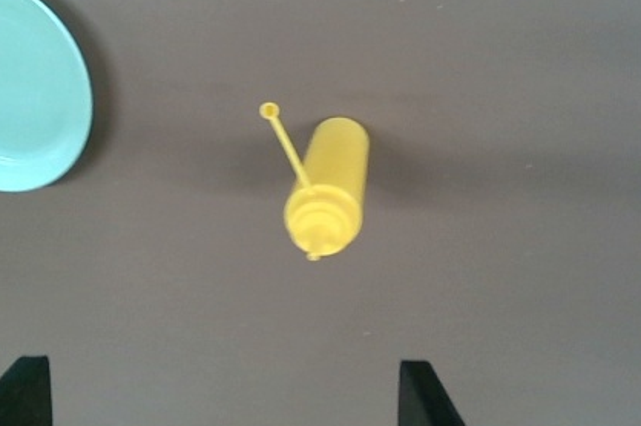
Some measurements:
What forward distance along the tool axis separates the fingertips from the yellow squeeze bottle @ x=324, y=207? (in cm) Answer in a sentence.
Along where the gripper points, the separation between its tips and the yellow squeeze bottle @ x=324, y=207 is 19.6 cm.

Is the yellow squeeze bottle @ x=324, y=207 positioned to the left or right of the gripper in this frame? Answer in a sentence.
To bring the tool in line with the yellow squeeze bottle @ x=324, y=207, nudge it right.

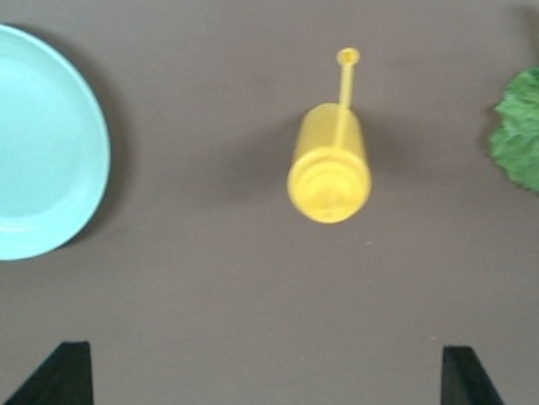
What forward distance along the tool axis separates the fingertips from the yellow squeeze bottle @ x=330, y=171? (in cm) Answer in a sentence.
Along where the gripper points, the separation between its tips and the yellow squeeze bottle @ x=330, y=171 is 18.1 cm.

Is the yellow squeeze bottle @ x=330, y=171 positioned to the left or right of the gripper in this frame? Answer in a sentence.
To bring the tool in line with the yellow squeeze bottle @ x=330, y=171, nudge it right.

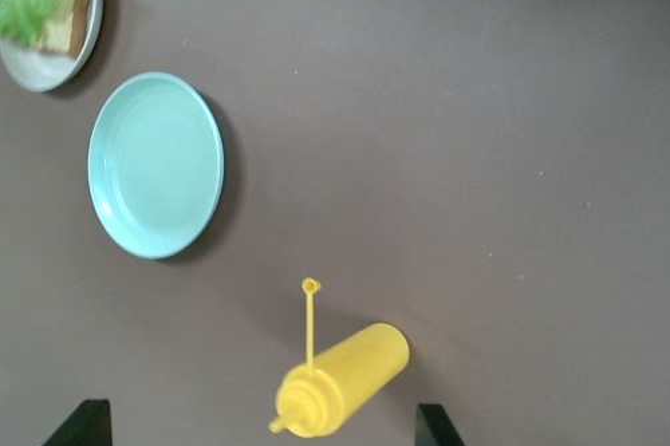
What forward distance along the tool axis separates the fingertips from the yellow squeeze bottle @ x=335, y=381? (in cm) Answer in a sentence.
Along where the gripper points, the separation between its tips and the yellow squeeze bottle @ x=335, y=381 is 16.7 cm.

Is the yellow squeeze bottle @ x=335, y=381 positioned to the left or right of the gripper in this frame? Answer in a sentence.
To bring the tool in line with the yellow squeeze bottle @ x=335, y=381, nudge it right.

